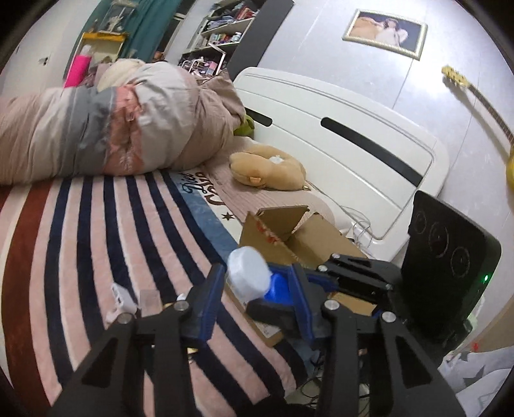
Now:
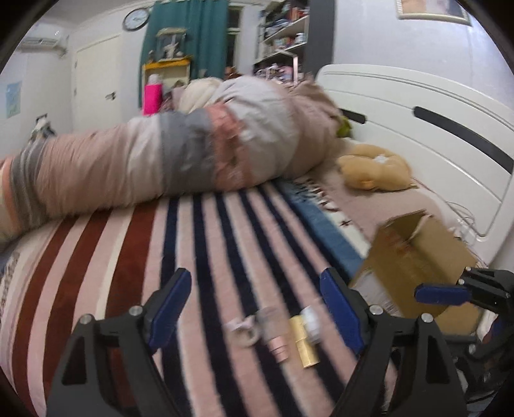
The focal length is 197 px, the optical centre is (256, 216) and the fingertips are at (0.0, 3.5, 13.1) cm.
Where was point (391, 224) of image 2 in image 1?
[263, 214]
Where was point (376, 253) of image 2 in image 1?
[246, 240]
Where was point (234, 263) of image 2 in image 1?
[113, 247]
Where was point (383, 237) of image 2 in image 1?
[253, 224]
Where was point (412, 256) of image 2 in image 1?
[285, 244]
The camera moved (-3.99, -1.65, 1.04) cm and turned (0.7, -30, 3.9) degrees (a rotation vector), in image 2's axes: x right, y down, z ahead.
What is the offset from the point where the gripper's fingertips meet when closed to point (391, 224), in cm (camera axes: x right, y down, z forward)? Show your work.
Same point in image 1: (263, 214)
Lens distortion: too large to triangulate
Estimated depth ~ 23.6 cm
Right of the camera ~ 19.6 cm
Down from the camera ~ 1.1 cm
Offset = (right, down, depth) - fingertips = (19.6, 1.1, 23.6) - (0.0, 3.5, 13.1) = (19.6, -2.4, 10.5) cm
Would the fingertips close on that exact spot? no
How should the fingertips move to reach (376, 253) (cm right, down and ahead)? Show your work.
Same point in image 1: (246, 240)
Lens distortion: too large to triangulate
Estimated depth ~ 23.6 cm
Right of the camera ~ 16.9 cm
Down from the camera ~ 5.1 cm
Offset = (right, down, depth) - fingertips = (16.9, 5.1, 23.6) - (0.0, 3.5, 13.1) = (16.9, 1.6, 10.5) cm
Would the fingertips close on that exact spot? no
